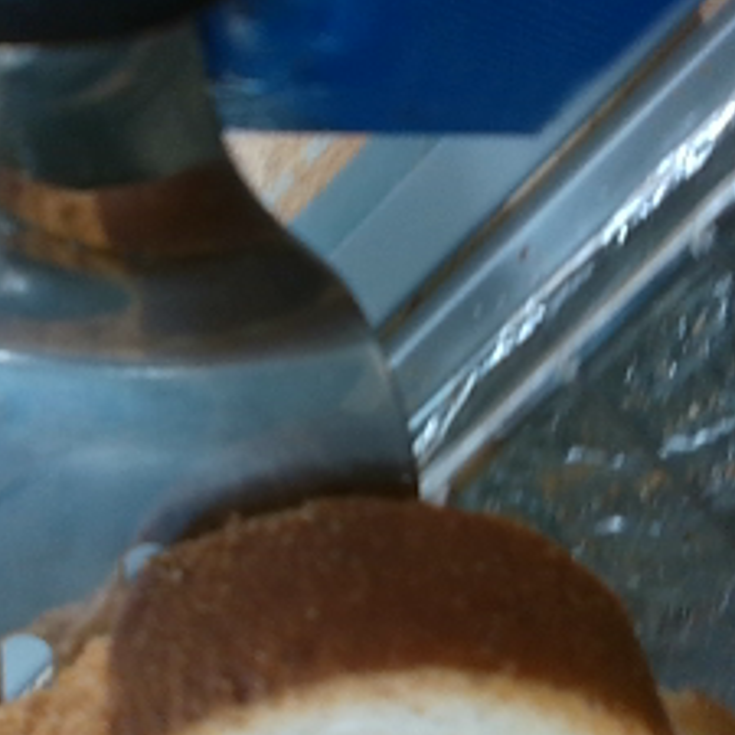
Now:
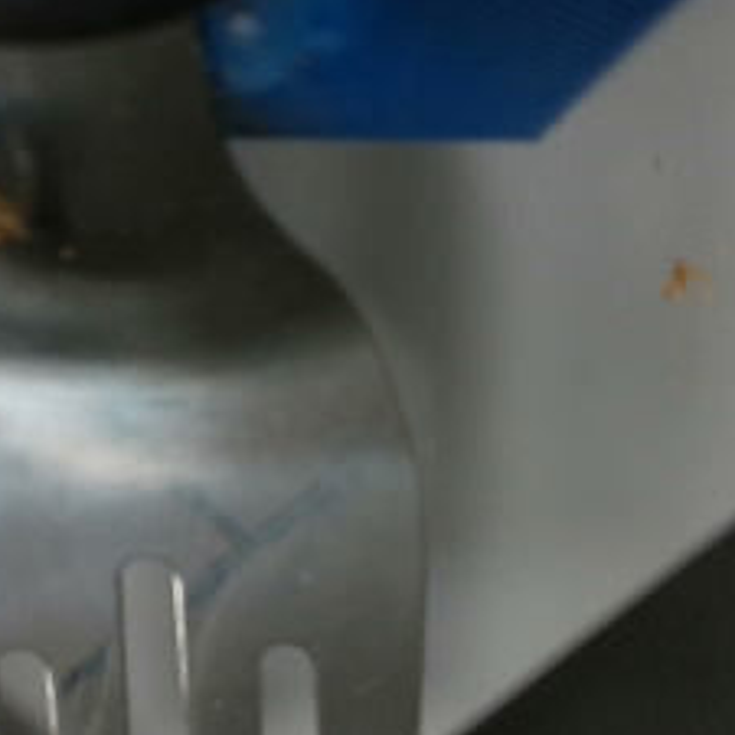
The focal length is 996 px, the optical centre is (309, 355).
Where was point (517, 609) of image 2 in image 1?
out of view
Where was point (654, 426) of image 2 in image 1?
out of view
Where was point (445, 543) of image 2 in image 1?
out of view
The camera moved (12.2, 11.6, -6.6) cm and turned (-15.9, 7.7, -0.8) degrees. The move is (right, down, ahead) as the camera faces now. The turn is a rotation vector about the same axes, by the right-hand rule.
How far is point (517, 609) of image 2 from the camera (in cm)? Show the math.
Match in image 1: out of view, so can't triangulate
Depth ≈ 15.3 cm
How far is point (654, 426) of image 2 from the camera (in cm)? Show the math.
Match in image 1: out of view, so can't triangulate
Depth ≈ 14.2 cm
